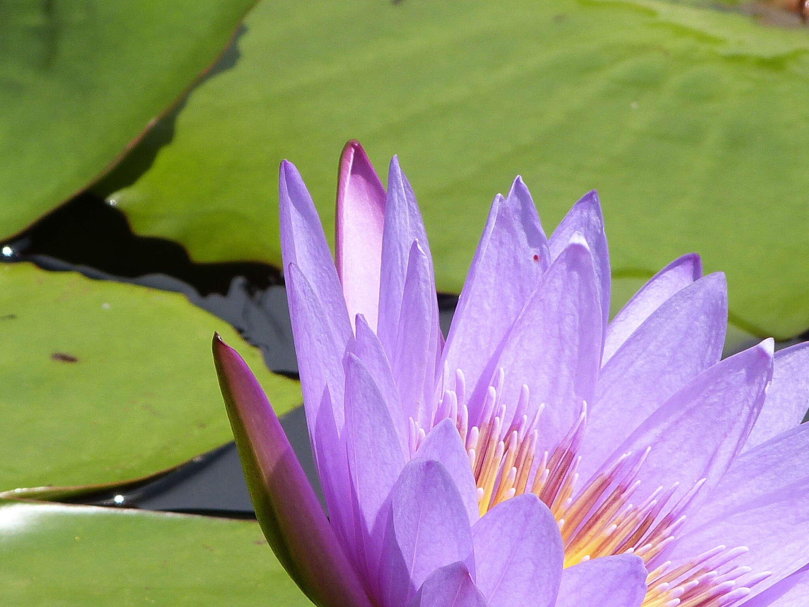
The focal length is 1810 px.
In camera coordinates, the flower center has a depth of 29.8 cm.
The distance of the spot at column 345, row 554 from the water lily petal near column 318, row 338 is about 3.3 cm.
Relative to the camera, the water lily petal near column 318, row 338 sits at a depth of 27.0 cm.
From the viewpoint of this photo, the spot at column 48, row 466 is 39.0 cm away.
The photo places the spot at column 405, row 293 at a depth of 27.9 cm.
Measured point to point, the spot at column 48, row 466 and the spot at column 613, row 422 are 14.2 cm apart.
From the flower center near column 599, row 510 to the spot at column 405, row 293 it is 5.1 cm.
